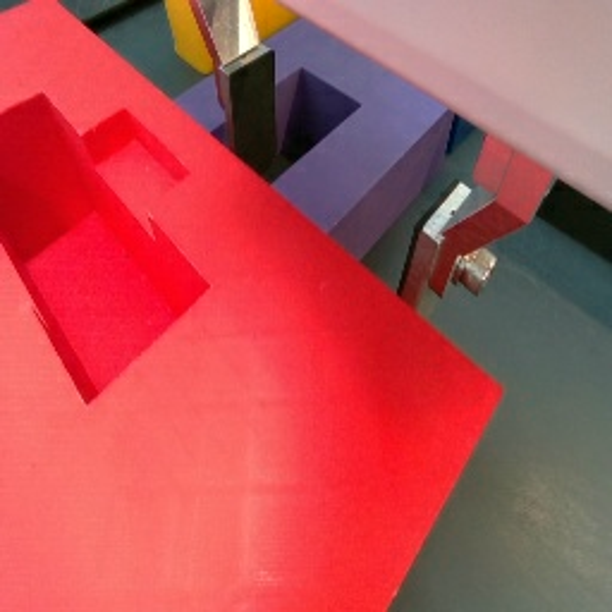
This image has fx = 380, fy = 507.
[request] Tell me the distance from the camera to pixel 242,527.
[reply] 68 millimetres.
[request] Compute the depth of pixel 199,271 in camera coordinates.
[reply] 96 millimetres.
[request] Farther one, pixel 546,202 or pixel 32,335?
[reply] Pixel 546,202.
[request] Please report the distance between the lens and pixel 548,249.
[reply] 168 millimetres.
